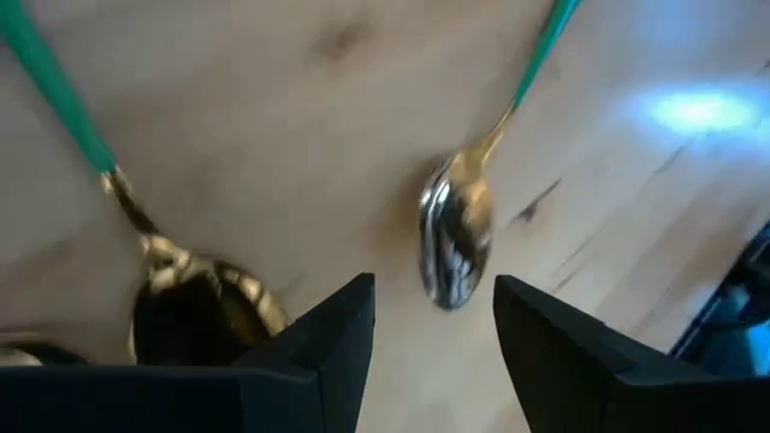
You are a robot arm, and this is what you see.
The sideways and vertical offset from the gripper's axis to the green-handled spoon at pixel (463, 217) is 1.7 centimetres to the right and 0.8 centimetres up.
To be level with the green-handled spoon at pixel (463, 217), the gripper must still advance 3.8 centimetres.
